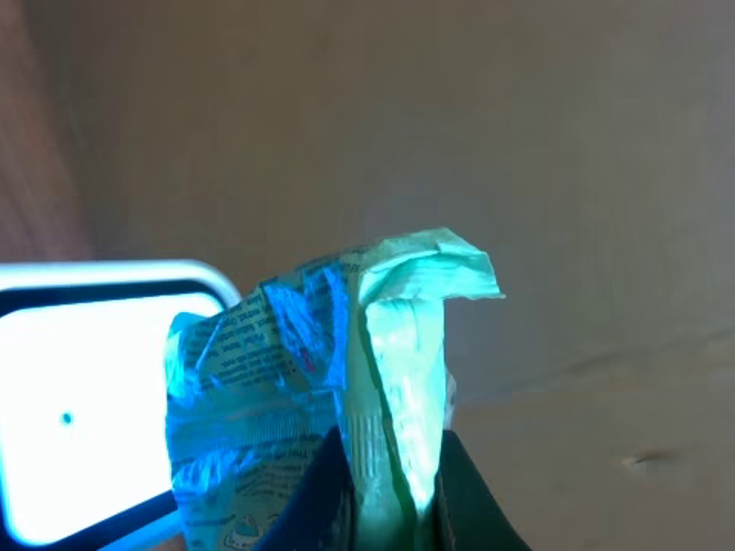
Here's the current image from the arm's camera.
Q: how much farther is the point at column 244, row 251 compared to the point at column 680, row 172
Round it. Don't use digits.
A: Six centimetres.
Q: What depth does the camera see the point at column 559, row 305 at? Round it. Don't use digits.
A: Twenty-one centimetres.
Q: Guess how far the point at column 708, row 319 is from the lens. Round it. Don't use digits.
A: Nineteen centimetres.
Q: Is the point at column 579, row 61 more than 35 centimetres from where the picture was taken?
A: No.
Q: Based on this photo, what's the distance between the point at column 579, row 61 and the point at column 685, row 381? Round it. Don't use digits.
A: Fourteen centimetres.
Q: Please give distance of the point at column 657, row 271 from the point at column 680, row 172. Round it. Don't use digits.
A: Four centimetres.
